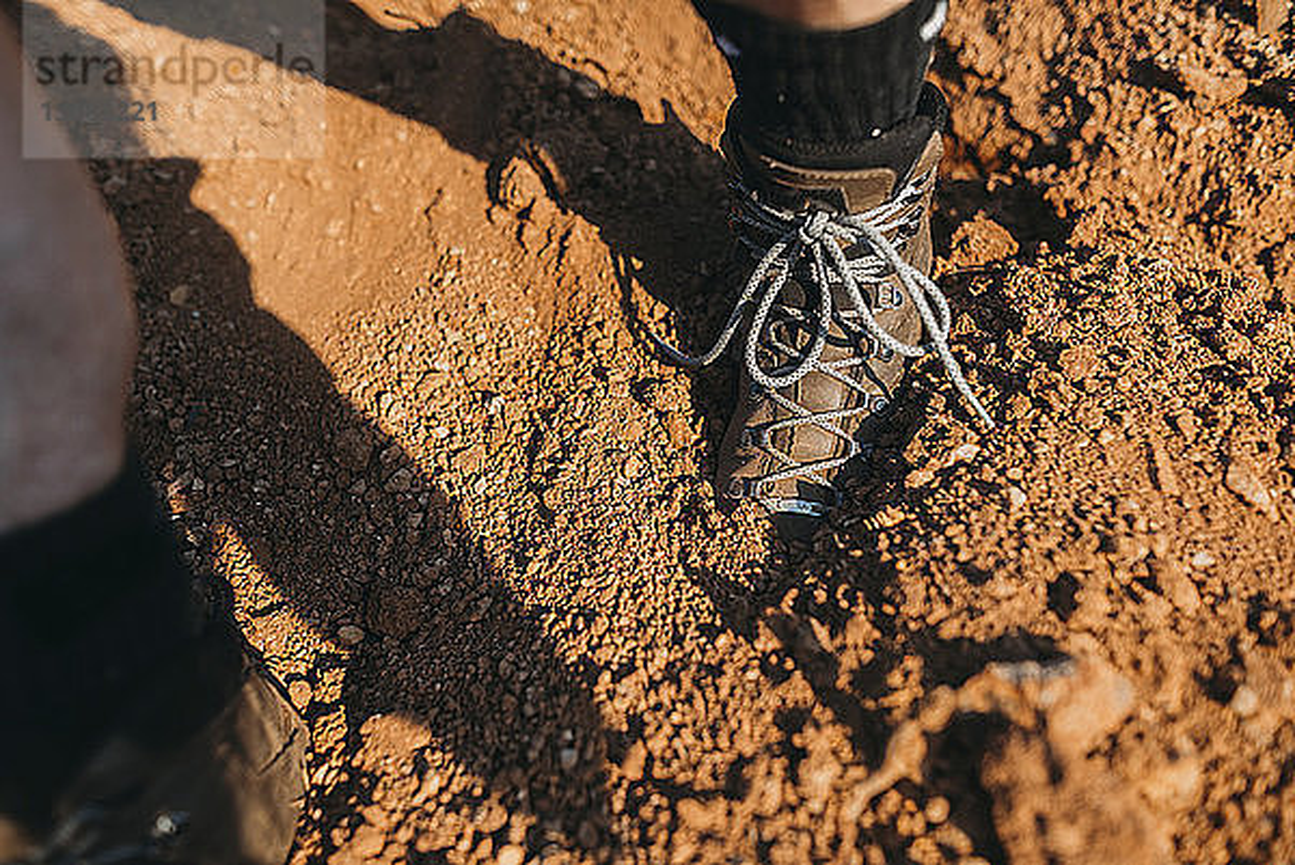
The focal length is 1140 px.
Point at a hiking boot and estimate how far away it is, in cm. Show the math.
Pixel: (825, 313)
Endpoints: (778, 525), (929, 85)
Size in pixels = sqrt((929 - 778)**2 + (525 - 85)**2) = 465 px
Real size ~ 25.0 cm
Depth = focal length * real size / size in pixels = 1140 * 25.0 / 465 = 61.3 cm
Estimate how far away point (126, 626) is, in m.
0.451
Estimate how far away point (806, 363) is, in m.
0.605
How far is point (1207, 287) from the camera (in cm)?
64.3
